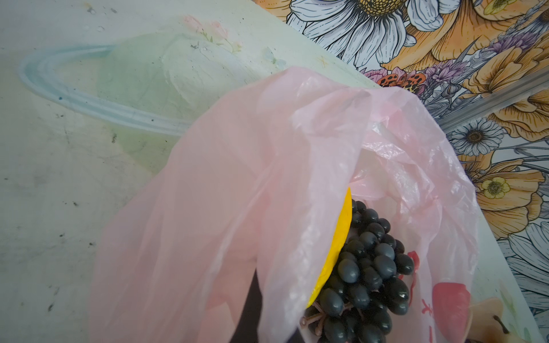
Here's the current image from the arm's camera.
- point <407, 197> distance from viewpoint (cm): 25.1
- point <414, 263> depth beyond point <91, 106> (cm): 4.7
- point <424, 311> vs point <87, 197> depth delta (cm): 3.9
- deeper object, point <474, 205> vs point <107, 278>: point <474, 205>
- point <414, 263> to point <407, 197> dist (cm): 7.8
